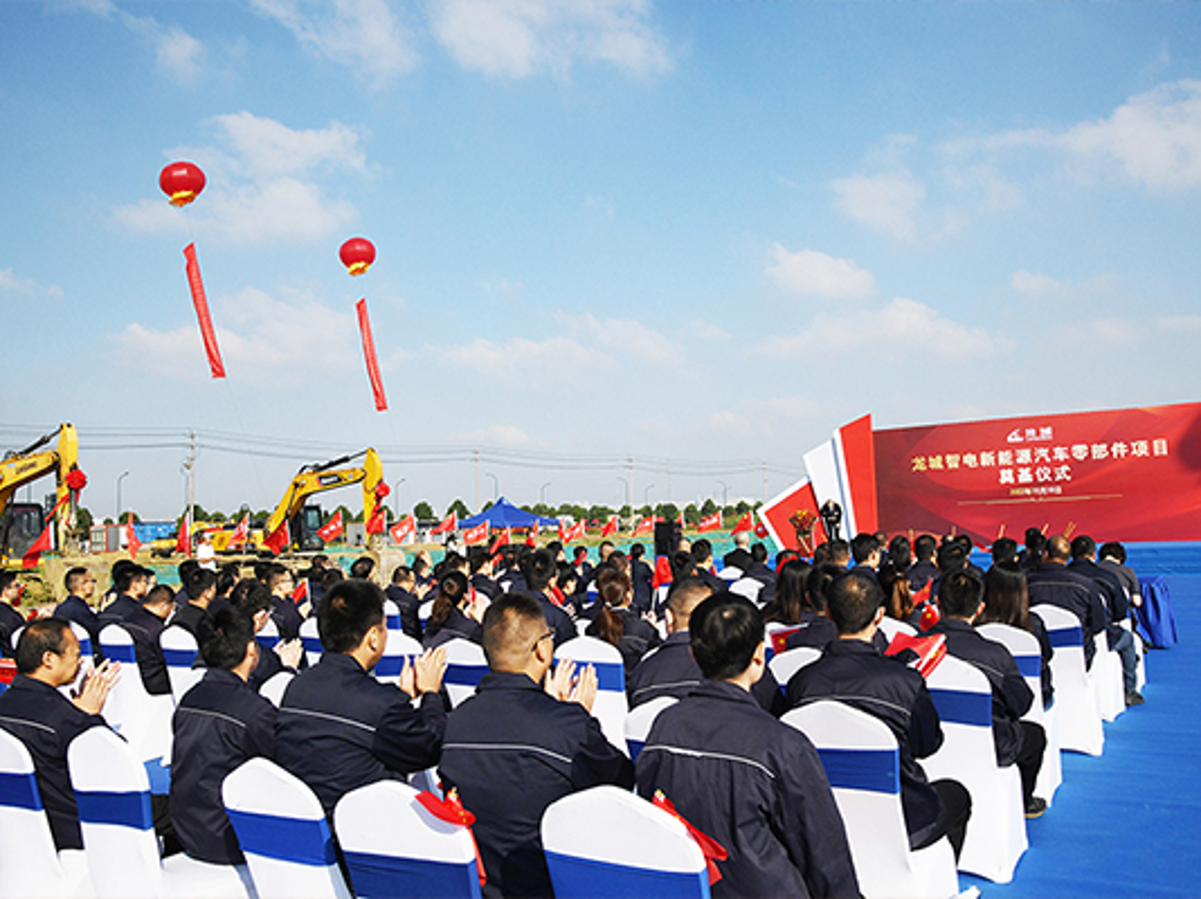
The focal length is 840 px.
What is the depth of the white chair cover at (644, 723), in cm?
291.6
